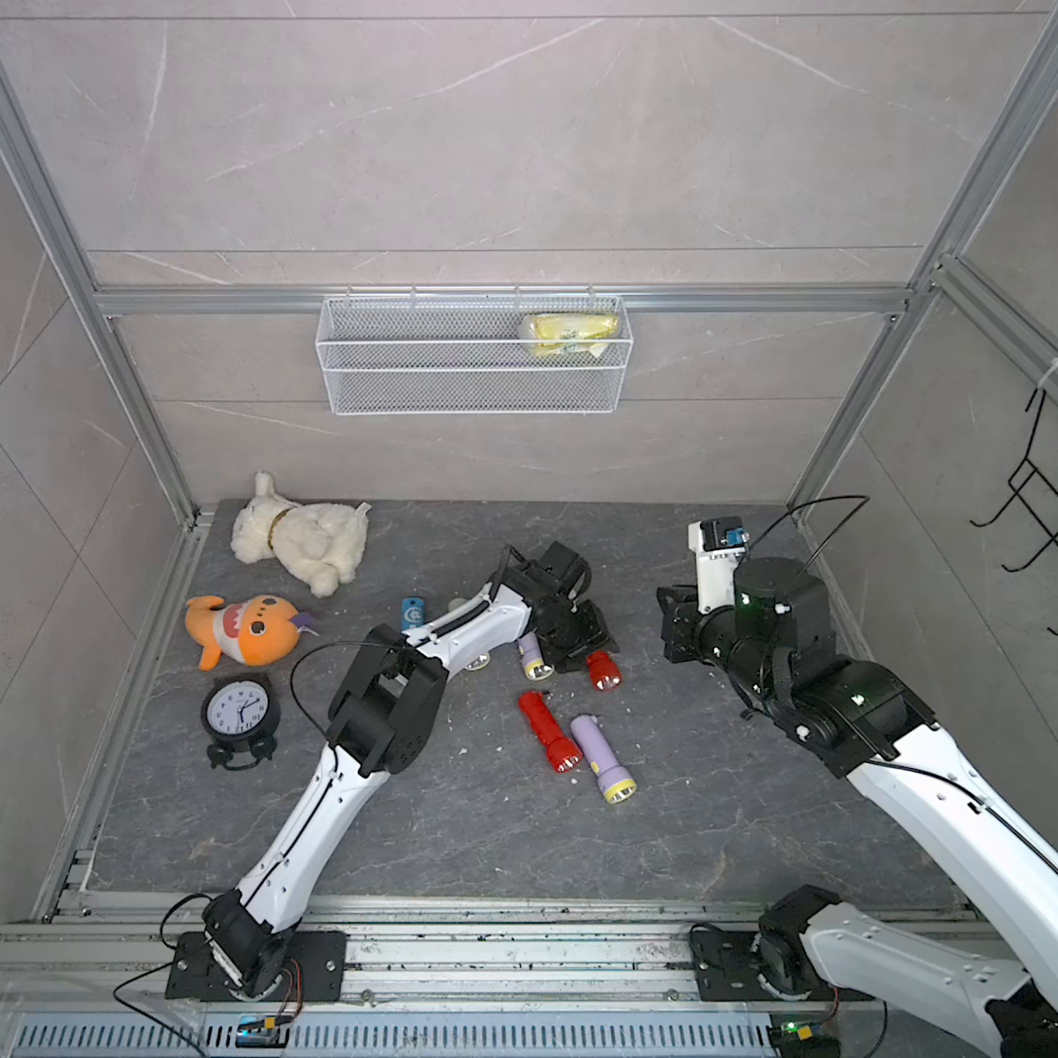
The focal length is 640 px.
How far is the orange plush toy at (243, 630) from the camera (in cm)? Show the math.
Edge pixels: (243, 597), (243, 663)
Physical size ≈ 10.3 cm
Size in the image = 663 − 597 = 66 px
Depth = focal length × physical size / size in the image = 640 × 10.3 / 66 = 99.9 cm
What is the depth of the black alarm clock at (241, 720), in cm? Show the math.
Edge pixels: (241, 670), (241, 771)
Physical size ≈ 14.3 cm
Size in the image = 771 − 670 = 101 px
Depth = focal length × physical size / size in the image = 640 × 14.3 / 101 = 90.6 cm
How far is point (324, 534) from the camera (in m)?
1.045
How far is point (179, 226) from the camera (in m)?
0.875
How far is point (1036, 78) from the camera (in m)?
0.729
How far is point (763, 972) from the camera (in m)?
0.726
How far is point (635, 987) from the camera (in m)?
0.741
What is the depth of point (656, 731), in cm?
94.6
